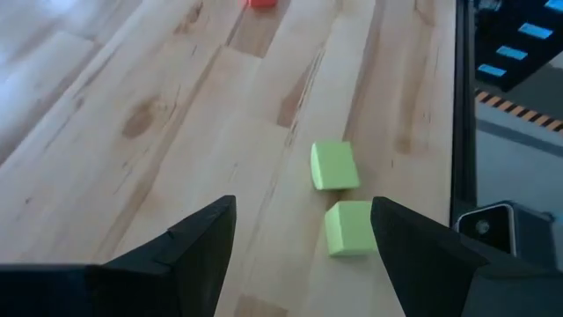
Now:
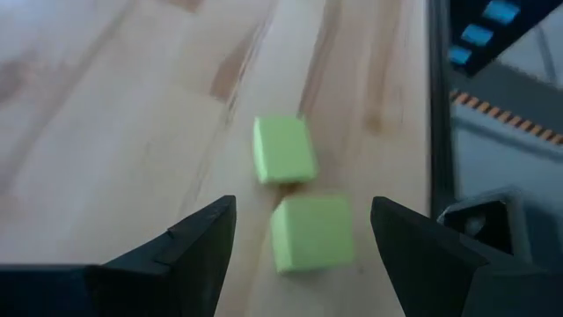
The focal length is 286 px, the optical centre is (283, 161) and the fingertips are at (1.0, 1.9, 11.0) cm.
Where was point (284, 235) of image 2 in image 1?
[336, 228]
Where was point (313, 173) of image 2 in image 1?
[358, 183]
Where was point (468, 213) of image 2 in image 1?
[477, 217]
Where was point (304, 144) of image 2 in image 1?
[350, 162]
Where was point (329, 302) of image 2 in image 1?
[372, 281]
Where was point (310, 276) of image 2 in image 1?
[357, 260]
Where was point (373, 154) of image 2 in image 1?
[403, 169]
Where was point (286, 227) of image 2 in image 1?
[339, 222]
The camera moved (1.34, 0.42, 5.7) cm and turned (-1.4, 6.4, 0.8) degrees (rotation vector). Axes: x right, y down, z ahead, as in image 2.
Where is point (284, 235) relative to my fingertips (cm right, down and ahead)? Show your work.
Match in image 1: (336, 228)
Lens distortion: small
With the camera's turn undone = (336, 228) rotated by (1.4, -6.4, -0.8) degrees = (304, 219)
Parallax in x = 304 - 284 = 20 px
Pixels from centre = 304 - 283 = 21 px
Depth = (focal length · move right - pixels from centre · move ahead) / parallax = (286 · 1.34 - 21 · 5.7) / 20 = (383.24 - 119.7) / 20 = 263.54 / 20 = 13.2 cm
Right of the camera = (x - centre x) · depth / focal length = (284 - 283) · 13.2 / 286 = 0.0 cm
Down from the camera = (y - centre y) · depth / focal length = (235 - 161) · 13.2 / 286 = 3.4 cm
From the fingertips = (right, down, depth) - fingertips = (0.0, 3.4, 13.2) - (1.0, 1.9, 11.0) = (-1.0, 1.5, 2.2) cm
Is that point where the fingertips would close? no
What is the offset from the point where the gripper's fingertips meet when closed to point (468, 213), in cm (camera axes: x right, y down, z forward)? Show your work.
Match in image 1: (477, 217)
Lens distortion: small
With the camera's turn undone = (477, 217) rotated by (1.4, -6.4, -0.8) degrees = (433, 204)
Parallax in x = 433 - 468 = -35 px
Pixels from centre = 433 - 283 = 150 px
Depth = (focal length · move right - pixels from centre · move ahead) / parallax = (286 · 1.34 - 150 · 5.7) / (-35) = (383.24 - 855) / (-35) = -471.76 / (-35) = 13.5 cm
Right of the camera = (x - centre x) · depth / focal length = (468 - 283) · 13.5 / 286 = 8.7 cm
Down from the camera = (y - centre y) · depth / focal length = (213 - 161) · 13.5 / 286 = 2.5 cm
From the fingertips = (right, down, depth) - fingertips = (8.7, 2.5, 13.5) - (1.0, 1.9, 11.0) = (7.7, 0.6, 2.5) cm
Is that point where the fingertips would close? no
